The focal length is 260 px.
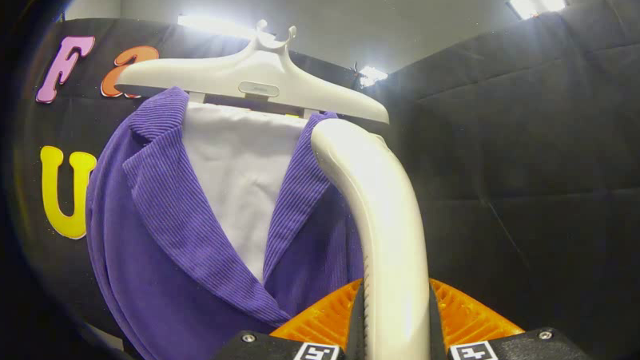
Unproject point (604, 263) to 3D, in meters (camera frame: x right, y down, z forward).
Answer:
(0.550, 0.224, 0.263)

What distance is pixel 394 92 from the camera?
93.5 cm

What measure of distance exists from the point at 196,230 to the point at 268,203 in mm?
79

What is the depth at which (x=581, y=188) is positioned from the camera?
341 mm

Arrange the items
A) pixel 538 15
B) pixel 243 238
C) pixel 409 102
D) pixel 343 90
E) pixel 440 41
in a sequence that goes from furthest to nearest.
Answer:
pixel 440 41 → pixel 409 102 → pixel 538 15 → pixel 343 90 → pixel 243 238

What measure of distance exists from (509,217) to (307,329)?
0.61m

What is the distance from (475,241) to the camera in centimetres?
57.2

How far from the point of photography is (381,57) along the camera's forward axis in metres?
2.82

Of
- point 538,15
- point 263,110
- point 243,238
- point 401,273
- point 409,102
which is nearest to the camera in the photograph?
point 401,273

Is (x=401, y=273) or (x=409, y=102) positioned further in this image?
(x=409, y=102)

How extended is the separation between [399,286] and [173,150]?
21.7 cm

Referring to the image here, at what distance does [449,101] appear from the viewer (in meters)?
0.70

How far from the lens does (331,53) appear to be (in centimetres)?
281.1

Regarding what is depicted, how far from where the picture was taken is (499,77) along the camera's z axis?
542 mm

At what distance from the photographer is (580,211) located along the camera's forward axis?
0.34 metres

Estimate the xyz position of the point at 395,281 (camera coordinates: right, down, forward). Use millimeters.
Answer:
(30, 52, 104)

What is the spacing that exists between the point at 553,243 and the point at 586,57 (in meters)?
0.53

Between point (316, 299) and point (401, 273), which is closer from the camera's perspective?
point (401, 273)

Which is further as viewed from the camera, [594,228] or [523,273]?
[523,273]

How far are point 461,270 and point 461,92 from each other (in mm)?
604

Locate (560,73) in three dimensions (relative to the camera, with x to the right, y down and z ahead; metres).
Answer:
(0.550, -0.298, 0.374)

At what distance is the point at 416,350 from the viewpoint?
3.17 inches

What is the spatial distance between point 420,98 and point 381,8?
72.12 inches
